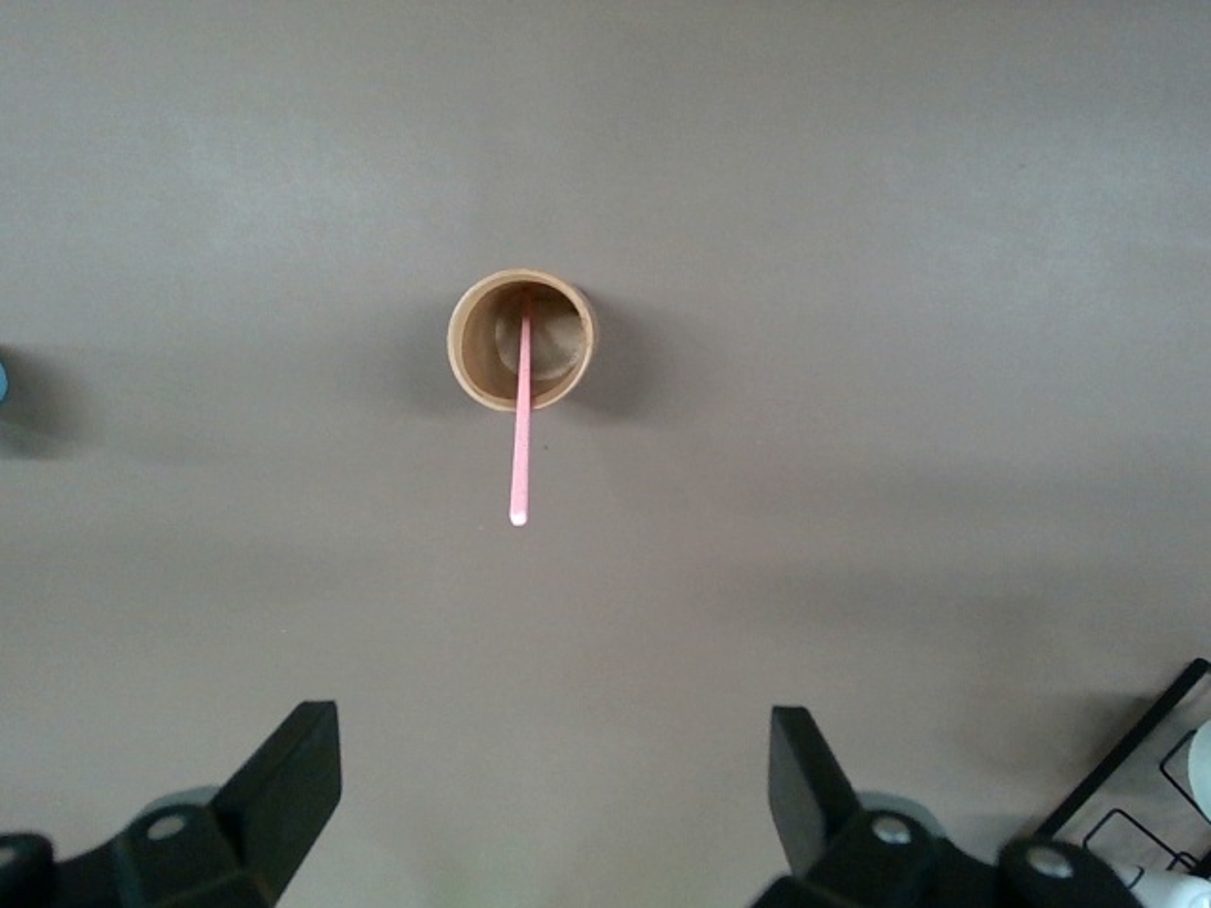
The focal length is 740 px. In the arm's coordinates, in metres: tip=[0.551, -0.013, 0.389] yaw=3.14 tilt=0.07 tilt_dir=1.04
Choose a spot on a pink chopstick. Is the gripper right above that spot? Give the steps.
Pink chopstick: pixel (521, 426)
Where the gripper would land: (609, 444)
Error right in the image ≈ -0.042 m
Error up in the image ≈ 0.036 m
Image right, in the arm's axes = (cos(yaw), sin(yaw)) = (cos(3.14), sin(3.14)) = (-1.000, 0.002)
Image up, in the arm's axes = (-sin(yaw), cos(yaw)) = (-0.002, -1.000)
Move = error right × image right + error up × image up = -0.042 × (-1.000, 0.002) + 0.036 × (-0.002, -1.000) = (0.042, -0.036) m
New position = tip + move = (0.551, -0.013) + (0.042, -0.036) = (0.593, -0.049) m
Length of the move = √(0.042² + (-0.036)²) = 0.055 m
Lined up (within 0.02 m)? 0.055 ≥ 0.02, so no
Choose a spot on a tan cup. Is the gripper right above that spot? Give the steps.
Tan cup: pixel (491, 352)
Where the gripper would land: (609, 444)
Error right in the image ≈ -0.078 m
Error up in the image ≈ 0.071 m
Image right, in the arm's axes = (cos(yaw), sin(yaw)) = (cos(3.14), sin(3.14)) = (-1.000, 0.002)
Image up, in the arm's axes = (-sin(yaw), cos(yaw)) = (-0.002, -1.000)
Move = error right × image right + error up × image up = -0.078 × (-1.000, 0.002) + 0.071 × (-0.002, -1.000) = (0.078, -0.071) m
New position = tip + move = (0.551, -0.013) + (0.078, -0.071) = (0.629, -0.084) m
Length of the move = √(0.078² + (-0.071)²) = 0.105 m
Lined up (within 0.02 m)? 0.105 ≥ 0.02, so no
